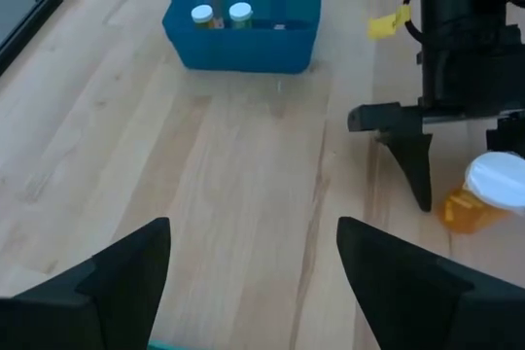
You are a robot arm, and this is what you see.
### Would pushing the white cap seen at (500, 173) toward the gripper mean moving it rightward in the camera's view?
no

### If the robot shifts sideways to the camera's right, does it go away from or toward the white cap seen at (500, 173)?
toward

